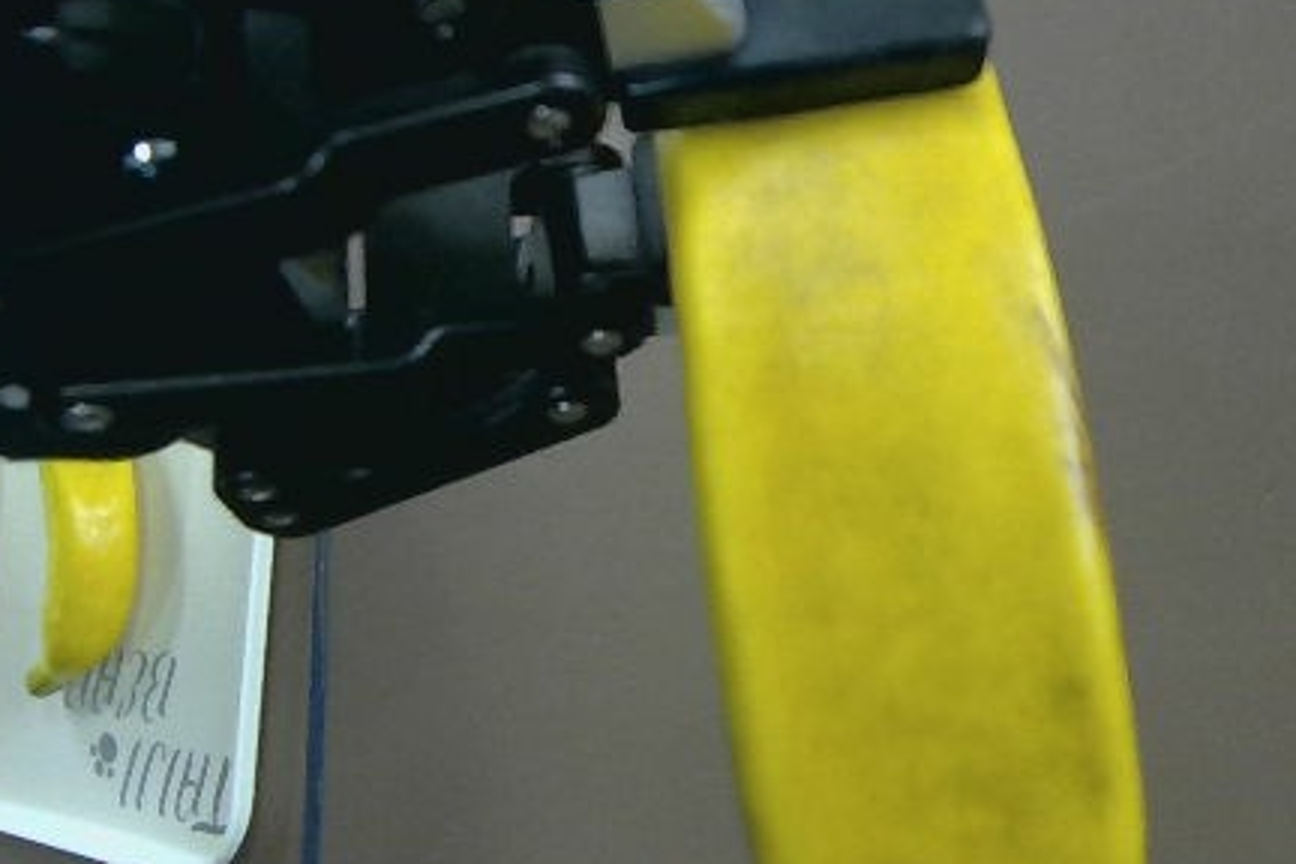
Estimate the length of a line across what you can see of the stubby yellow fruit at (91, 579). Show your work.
Physical size ≈ 3.6 cm
Opposite edges: (49, 577), (135, 582)
Size in pixels = √((135 - 49)² + (582 - 577)²) = 86 px
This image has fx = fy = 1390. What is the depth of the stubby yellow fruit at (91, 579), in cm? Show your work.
Distance = focal length × physical size / size in pixels = 1390 × 3.6 / 86 = 58.2 cm
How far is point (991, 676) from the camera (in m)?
0.121
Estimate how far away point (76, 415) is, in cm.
15.8
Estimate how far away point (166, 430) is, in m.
0.163
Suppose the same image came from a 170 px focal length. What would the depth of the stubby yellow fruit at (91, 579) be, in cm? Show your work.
Distance = focal length × physical size / size in pixels = 170 × 3.6 / 86 = 7.1 cm
